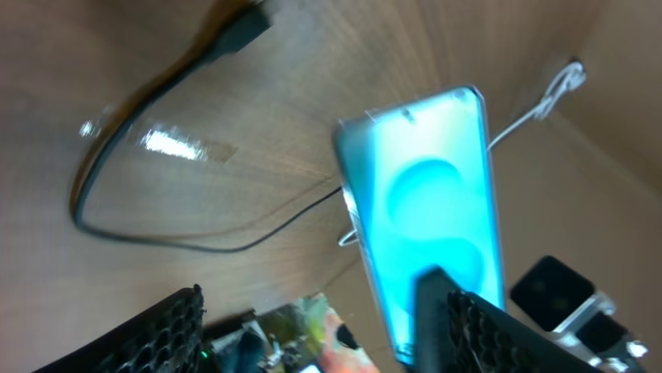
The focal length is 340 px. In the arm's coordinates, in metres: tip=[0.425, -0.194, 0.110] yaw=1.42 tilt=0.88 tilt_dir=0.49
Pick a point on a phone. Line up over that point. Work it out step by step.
Phone: at (412, 154)
Where the gripper would land: (159, 52)
Offset right in the image ≈ 0.070 m
Offset up in the image ≈ -0.029 m
Image right, in the arm's axes = (cos(yaw), sin(yaw)) = (cos(1.42), sin(1.42)) = (0.150, 0.989)
Image up, in the arm's axes = (-sin(yaw), cos(yaw)) = (-0.989, 0.150)
Move = offset right * image right + offset up * image up = 0.070 * (0.150, 0.989) + (-0.029) * (-0.989, 0.150) = (0.039, 0.065) m
New position = tip + move = (0.425, -0.194) + (0.039, 0.065) = (0.464, -0.129) m
Length of the move = sqrt(0.039^2 + 0.065^2) = 0.076 m
Lined up already (within 0.02 m)? 0.076 >= 0.02, so no
